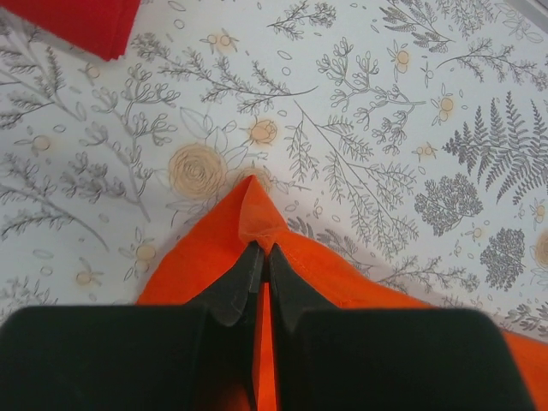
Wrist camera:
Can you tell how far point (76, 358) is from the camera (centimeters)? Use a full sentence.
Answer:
The camera's distance to point (76, 358) comes out to 3.0 cm.
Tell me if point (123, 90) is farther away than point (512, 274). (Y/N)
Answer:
N.
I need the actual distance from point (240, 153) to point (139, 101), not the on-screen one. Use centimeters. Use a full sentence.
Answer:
Point (240, 153) and point (139, 101) sit about 7.5 cm from each other.
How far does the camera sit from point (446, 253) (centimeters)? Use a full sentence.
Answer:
Looking through the camera, point (446, 253) is about 30.3 cm away.
